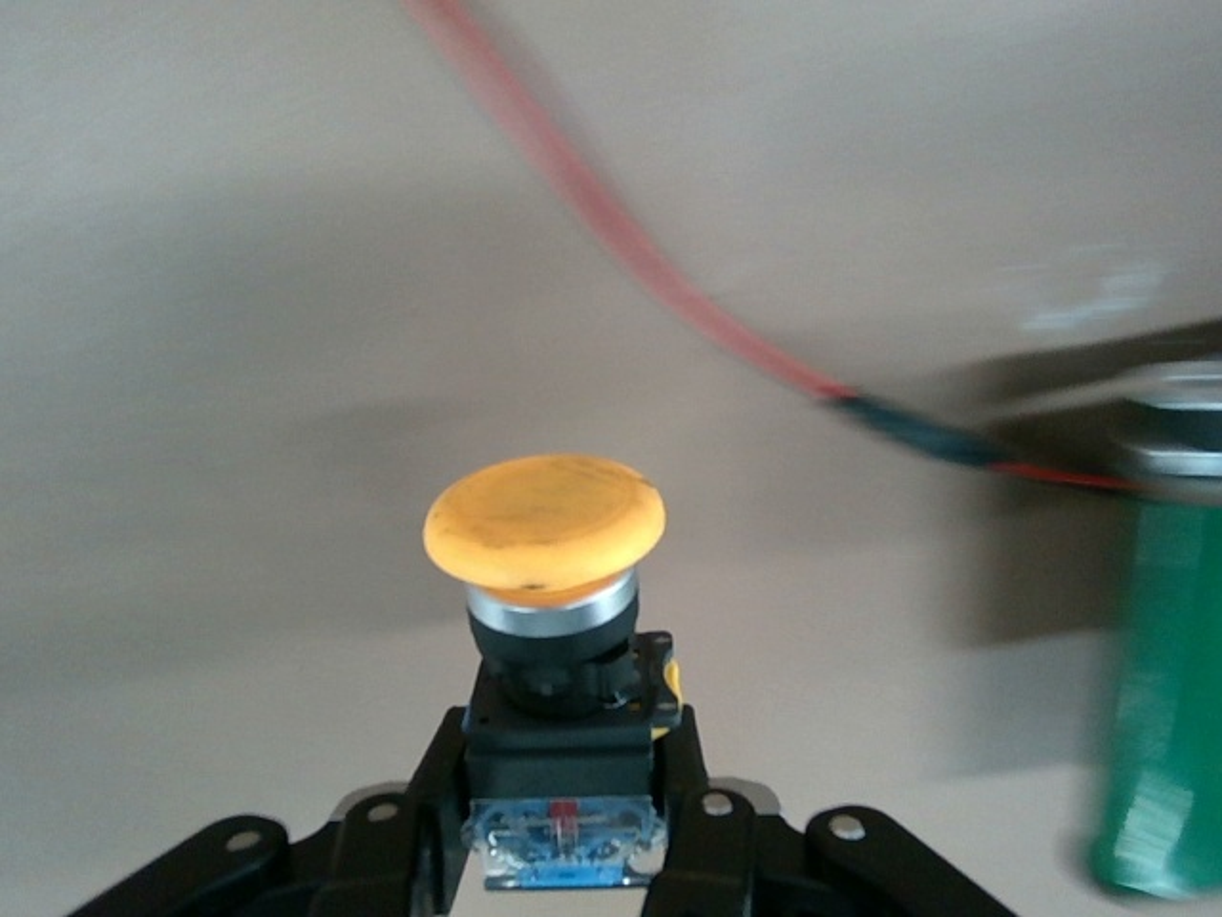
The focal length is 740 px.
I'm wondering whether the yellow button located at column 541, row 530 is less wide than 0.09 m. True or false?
True
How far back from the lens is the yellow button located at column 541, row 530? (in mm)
115
